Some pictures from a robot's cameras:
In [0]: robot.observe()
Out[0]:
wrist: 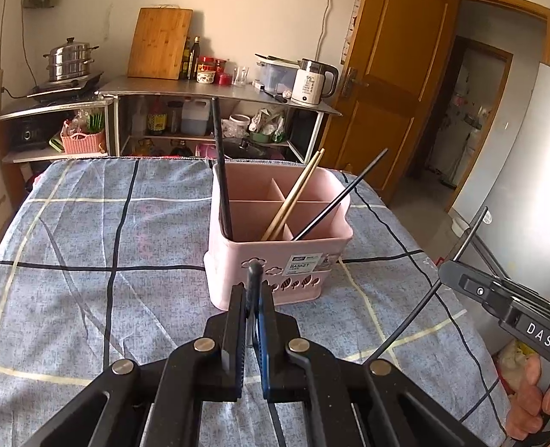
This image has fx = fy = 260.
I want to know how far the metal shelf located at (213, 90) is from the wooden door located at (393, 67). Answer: 41.7 in
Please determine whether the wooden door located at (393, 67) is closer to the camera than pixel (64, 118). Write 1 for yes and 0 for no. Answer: 0
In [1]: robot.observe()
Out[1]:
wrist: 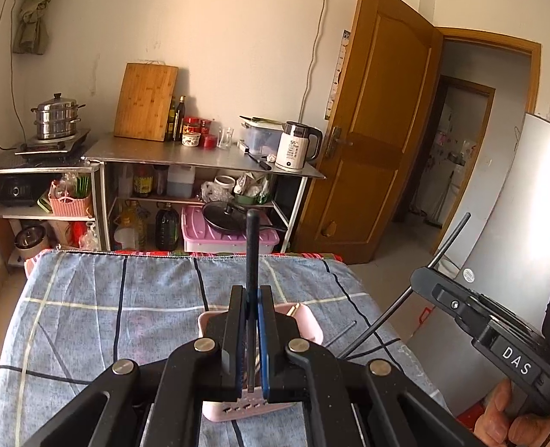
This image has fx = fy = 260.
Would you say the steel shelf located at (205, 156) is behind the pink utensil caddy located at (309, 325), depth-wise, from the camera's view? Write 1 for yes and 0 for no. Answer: 1
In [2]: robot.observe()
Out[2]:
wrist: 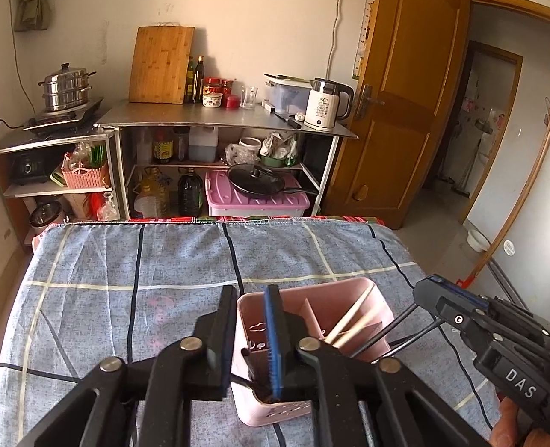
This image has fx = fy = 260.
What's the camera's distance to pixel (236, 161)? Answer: 56.0 in
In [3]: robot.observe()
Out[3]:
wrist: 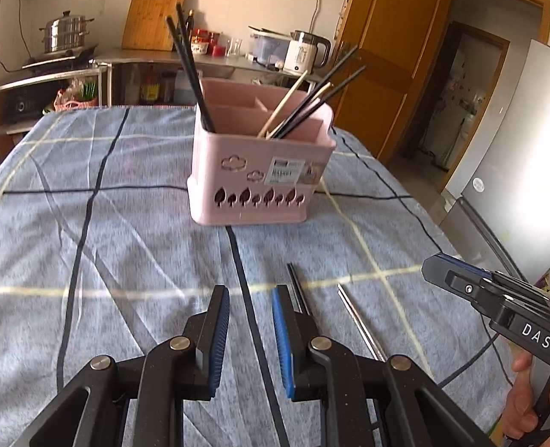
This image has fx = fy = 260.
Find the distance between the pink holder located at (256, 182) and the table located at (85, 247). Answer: 7.6 in
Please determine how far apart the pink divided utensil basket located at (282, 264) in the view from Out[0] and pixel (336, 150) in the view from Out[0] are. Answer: 56.1 in
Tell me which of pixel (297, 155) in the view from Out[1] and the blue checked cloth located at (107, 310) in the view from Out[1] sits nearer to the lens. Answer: the blue checked cloth located at (107, 310) in the view from Out[1]
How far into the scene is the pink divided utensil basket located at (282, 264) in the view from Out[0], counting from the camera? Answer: 10.7 in
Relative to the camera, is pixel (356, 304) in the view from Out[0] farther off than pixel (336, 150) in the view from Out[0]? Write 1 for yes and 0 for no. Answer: 0
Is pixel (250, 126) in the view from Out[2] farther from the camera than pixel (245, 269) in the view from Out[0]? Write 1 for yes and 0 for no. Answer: 1
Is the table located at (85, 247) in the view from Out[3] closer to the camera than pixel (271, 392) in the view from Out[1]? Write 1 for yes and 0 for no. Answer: 0
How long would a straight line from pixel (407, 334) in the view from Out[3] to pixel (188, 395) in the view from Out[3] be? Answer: 10.2 in
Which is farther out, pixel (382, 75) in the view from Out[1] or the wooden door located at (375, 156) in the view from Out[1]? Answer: the wooden door located at (375, 156) in the view from Out[1]
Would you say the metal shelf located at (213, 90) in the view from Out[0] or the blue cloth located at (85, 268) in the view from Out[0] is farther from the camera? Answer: the metal shelf
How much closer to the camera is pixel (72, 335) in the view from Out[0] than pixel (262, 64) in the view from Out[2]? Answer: 43.0 in
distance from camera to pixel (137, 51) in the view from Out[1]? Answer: 42.7 in
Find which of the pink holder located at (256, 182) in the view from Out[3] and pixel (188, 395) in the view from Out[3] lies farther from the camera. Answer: the pink holder located at (256, 182) in the view from Out[3]
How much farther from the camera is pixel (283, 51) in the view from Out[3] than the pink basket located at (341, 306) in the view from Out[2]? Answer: 37.7 in
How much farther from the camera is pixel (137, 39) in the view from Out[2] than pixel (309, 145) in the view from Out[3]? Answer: 28.4 in
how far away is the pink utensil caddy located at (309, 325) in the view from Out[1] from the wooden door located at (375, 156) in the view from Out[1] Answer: 58.4 in
